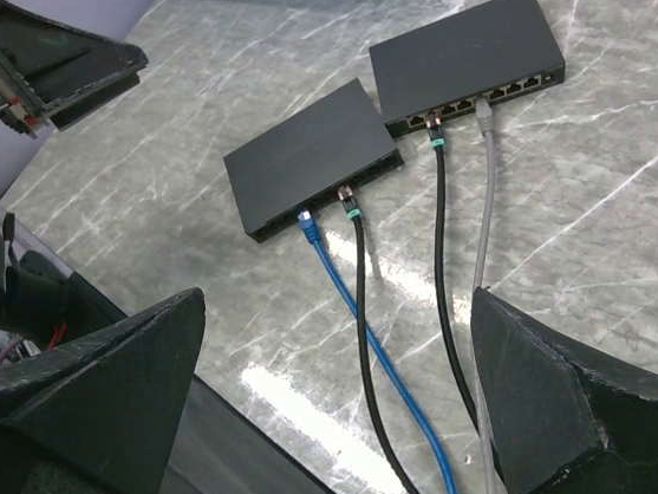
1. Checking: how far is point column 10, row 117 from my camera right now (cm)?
I'd say 30.4 cm.
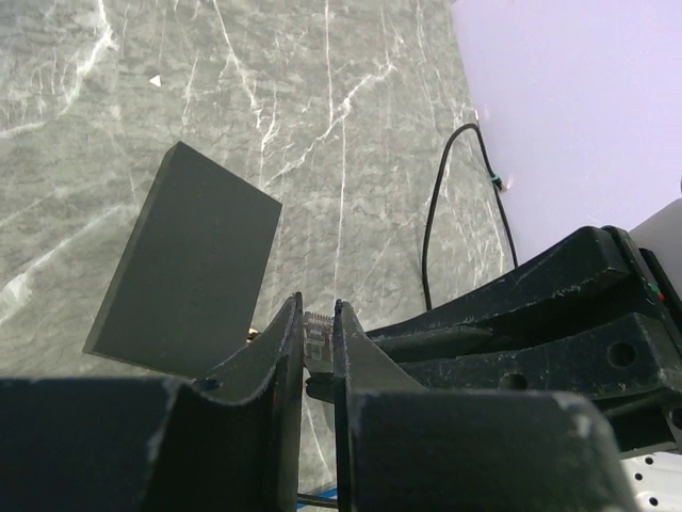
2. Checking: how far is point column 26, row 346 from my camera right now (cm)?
I'd say 24.1 cm.
